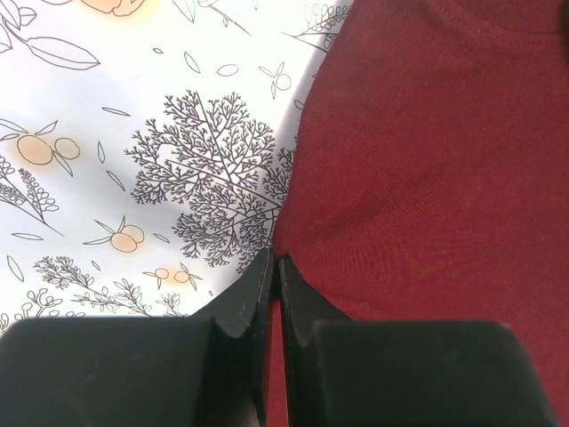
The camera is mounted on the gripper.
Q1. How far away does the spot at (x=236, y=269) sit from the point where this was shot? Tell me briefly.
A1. The depth of the spot at (x=236, y=269) is 16.5 cm.

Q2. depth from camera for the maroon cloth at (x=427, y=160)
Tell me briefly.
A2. The distance from the camera to the maroon cloth at (x=427, y=160) is 14.5 cm.

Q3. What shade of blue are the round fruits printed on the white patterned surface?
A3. The round fruits aren't blue; they are pale orange.

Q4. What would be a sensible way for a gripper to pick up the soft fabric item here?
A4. Pinch a fold or edge and lift gently

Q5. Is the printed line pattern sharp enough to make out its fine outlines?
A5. Yes, fairly sharp

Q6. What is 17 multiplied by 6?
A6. 102

